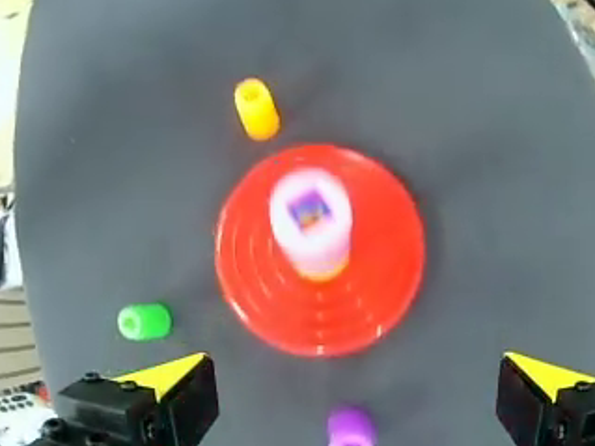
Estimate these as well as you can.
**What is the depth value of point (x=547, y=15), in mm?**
346 mm, roughly.

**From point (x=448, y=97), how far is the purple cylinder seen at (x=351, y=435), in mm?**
Around 303 mm, point to point.

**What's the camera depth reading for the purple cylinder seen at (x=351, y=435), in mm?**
Roughly 246 mm.

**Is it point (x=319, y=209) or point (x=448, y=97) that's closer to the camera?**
That's point (x=319, y=209).

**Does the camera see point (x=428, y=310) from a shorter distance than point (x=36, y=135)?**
yes

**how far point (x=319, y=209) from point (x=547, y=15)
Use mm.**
Best guess: 386 mm.

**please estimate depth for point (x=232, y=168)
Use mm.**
Depth: 347 mm.

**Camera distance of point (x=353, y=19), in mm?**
Depth: 365 mm.

